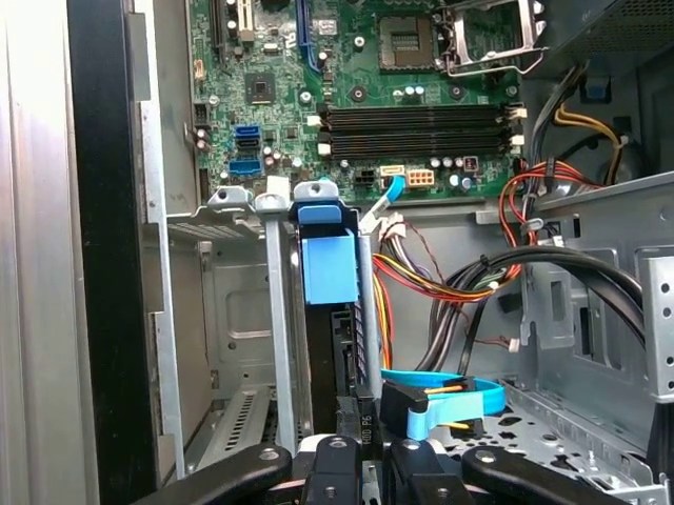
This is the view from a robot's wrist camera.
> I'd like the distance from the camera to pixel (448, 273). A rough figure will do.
~13 in
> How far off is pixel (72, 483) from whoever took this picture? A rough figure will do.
~12 in
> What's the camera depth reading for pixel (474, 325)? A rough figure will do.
~13 in
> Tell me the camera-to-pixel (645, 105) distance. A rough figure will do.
~13 in
